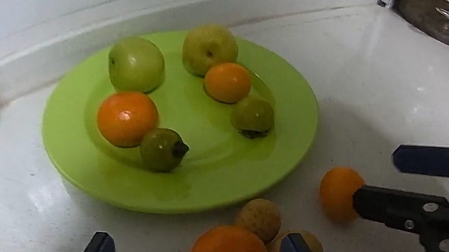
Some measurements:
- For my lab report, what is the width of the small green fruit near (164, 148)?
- 1.1 inches
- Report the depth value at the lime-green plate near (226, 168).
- 7.6 inches
